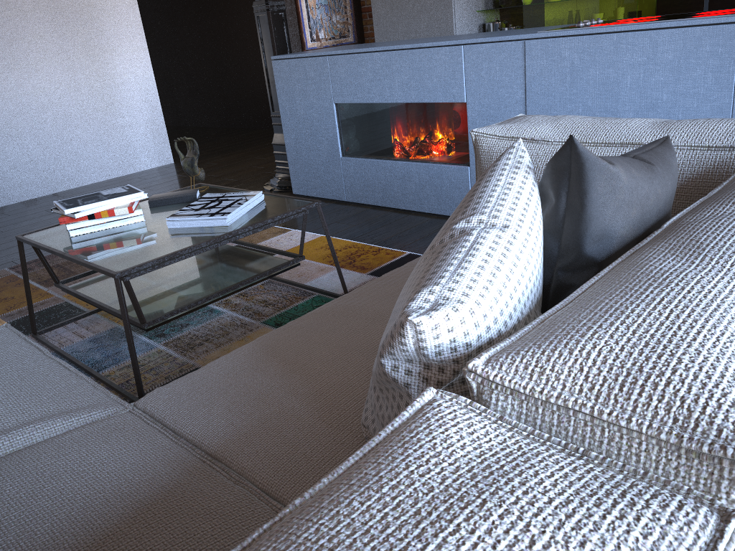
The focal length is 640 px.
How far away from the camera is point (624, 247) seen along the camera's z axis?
0.93 metres

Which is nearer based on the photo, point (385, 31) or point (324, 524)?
point (324, 524)

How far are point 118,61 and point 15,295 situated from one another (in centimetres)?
301

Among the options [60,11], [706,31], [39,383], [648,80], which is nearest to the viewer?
[39,383]

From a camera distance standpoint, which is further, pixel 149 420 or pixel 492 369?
pixel 149 420

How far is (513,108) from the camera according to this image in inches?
108

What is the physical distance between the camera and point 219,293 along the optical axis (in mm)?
2022

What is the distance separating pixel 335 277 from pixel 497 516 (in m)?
2.23

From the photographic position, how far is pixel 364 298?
56.7 inches

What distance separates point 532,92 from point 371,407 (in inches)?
83.9

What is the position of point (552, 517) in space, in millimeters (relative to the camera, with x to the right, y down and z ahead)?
(115, 148, 395)

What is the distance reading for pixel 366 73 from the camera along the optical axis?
3.26 meters

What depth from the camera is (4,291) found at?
115 inches

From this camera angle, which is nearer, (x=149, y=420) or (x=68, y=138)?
(x=149, y=420)

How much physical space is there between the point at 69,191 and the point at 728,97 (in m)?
4.56

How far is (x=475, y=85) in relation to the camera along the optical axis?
284 centimetres

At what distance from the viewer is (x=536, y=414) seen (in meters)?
0.55

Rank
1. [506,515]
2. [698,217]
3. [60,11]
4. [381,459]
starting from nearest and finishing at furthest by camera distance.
[506,515]
[381,459]
[698,217]
[60,11]

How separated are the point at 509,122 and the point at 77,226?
144 cm

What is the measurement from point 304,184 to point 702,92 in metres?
2.30

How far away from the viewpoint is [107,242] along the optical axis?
6.60 feet

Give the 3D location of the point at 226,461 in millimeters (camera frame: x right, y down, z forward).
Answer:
(-216, 279, 974)

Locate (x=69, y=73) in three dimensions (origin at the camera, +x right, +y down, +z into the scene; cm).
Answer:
(-231, -160, 493)
